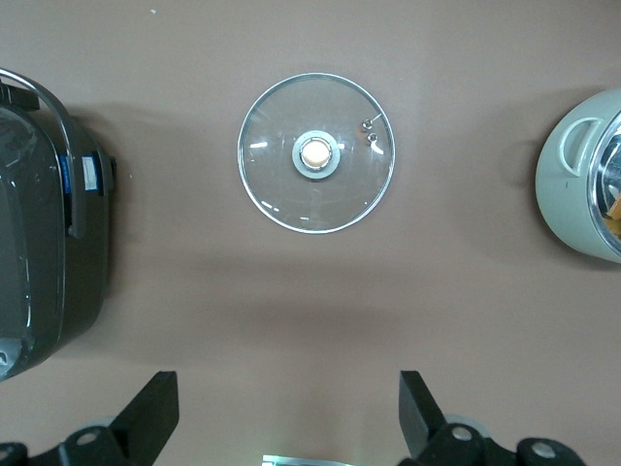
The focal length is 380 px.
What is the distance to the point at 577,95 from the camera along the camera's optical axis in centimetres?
55.5

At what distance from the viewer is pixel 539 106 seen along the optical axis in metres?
0.559

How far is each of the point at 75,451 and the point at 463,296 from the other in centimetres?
59.9

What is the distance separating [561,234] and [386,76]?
35.0 centimetres

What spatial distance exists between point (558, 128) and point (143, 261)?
0.659 meters

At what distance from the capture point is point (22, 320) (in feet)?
1.419

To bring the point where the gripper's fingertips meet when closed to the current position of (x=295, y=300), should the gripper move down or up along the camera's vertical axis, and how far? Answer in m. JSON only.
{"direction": "down", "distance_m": 0.041}

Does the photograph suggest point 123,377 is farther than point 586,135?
Yes

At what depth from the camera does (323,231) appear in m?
0.597

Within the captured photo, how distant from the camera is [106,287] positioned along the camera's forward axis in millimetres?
574

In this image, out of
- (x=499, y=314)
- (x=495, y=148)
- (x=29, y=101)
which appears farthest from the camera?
(x=499, y=314)

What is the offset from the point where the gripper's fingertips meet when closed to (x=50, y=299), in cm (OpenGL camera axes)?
(-30.8, -1.3, -28.8)

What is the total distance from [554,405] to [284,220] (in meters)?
0.558

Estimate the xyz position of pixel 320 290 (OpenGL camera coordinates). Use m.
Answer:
(0.012, -0.087, -0.615)

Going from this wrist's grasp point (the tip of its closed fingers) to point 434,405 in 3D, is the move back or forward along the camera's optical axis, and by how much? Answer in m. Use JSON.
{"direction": "back", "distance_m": 0.043}

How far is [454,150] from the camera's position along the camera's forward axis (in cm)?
57.3

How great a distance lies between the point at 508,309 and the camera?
613 mm

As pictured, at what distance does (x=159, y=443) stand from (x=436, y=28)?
60.6cm

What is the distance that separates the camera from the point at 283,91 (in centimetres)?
56.3

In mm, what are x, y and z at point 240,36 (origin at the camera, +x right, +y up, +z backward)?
(-108, 296, -552)

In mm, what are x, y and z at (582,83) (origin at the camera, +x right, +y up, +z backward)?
(399, 228, -552)

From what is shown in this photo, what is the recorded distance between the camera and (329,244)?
23.70 inches

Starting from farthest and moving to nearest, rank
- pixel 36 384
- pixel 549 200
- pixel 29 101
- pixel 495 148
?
pixel 36 384, pixel 495 148, pixel 549 200, pixel 29 101

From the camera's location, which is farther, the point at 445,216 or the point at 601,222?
the point at 445,216

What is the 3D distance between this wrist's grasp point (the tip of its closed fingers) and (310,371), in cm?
50.3

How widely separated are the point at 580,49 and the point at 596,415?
595mm

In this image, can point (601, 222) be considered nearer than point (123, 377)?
Yes
